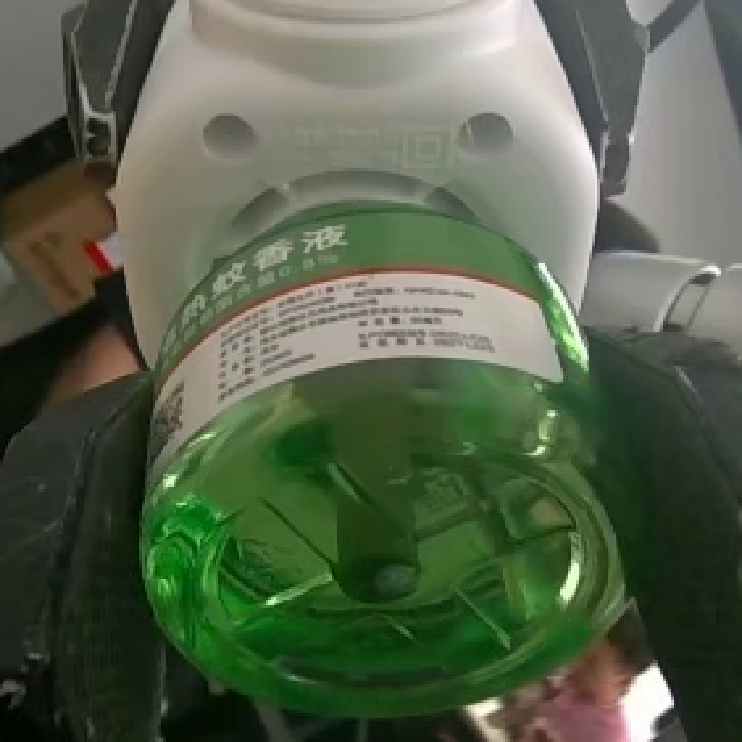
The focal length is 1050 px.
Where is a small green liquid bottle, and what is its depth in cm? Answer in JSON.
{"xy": [380, 538], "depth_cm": 8.7}
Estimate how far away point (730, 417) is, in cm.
7.8
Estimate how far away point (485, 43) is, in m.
0.10
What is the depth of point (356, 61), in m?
0.10
